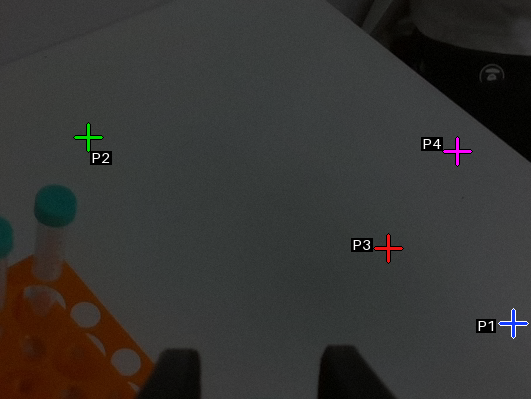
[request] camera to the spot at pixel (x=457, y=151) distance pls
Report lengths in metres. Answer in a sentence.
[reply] The spot at pixel (x=457, y=151) lies at roughly 0.576 m from the camera.
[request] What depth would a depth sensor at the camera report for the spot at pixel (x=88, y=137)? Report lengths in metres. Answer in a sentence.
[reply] Seen from the camera, the spot at pixel (x=88, y=137) lies at a depth of 0.475 m.
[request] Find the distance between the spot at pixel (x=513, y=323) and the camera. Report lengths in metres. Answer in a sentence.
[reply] The distance between the lens and the spot at pixel (x=513, y=323) is 0.470 m.
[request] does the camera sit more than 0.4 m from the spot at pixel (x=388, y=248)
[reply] Yes.
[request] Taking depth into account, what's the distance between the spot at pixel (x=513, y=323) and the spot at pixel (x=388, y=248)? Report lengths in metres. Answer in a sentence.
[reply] The real-world distance between the spot at pixel (x=513, y=323) and the spot at pixel (x=388, y=248) is approximately 0.093 m.
